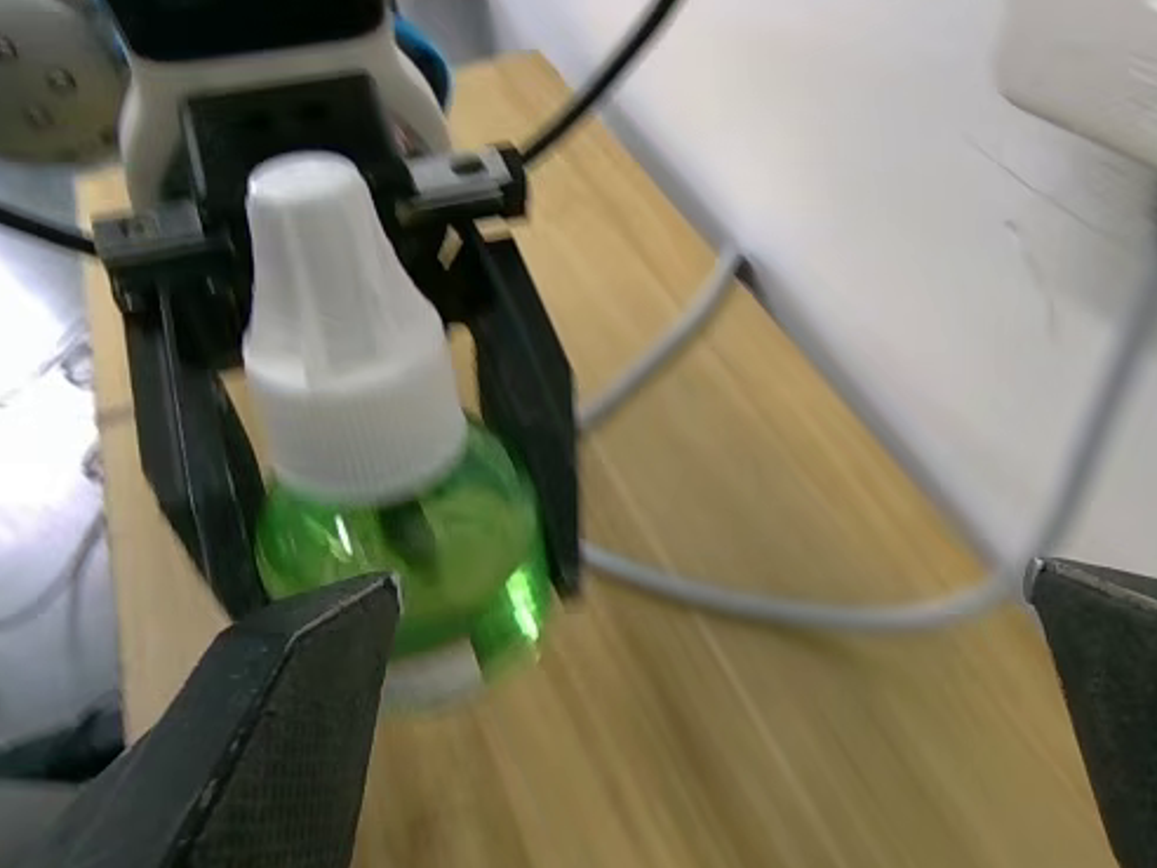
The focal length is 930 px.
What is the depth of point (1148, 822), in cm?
8.0
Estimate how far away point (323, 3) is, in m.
0.157
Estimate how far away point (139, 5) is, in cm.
14.7
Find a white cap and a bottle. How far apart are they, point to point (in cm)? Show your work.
White cap: pixel (344, 346), depth ≈ 11.8 cm
Bottle: pixel (391, 483), depth ≈ 13.0 cm
Offset across the image ≈ 1.8 cm
Depth offset = 13.0 - 11.8 = 1.2 cm
Total distance = √(offset across the image² + depth offset²) = √(1.8² + 1.2²) = 2.2 cm
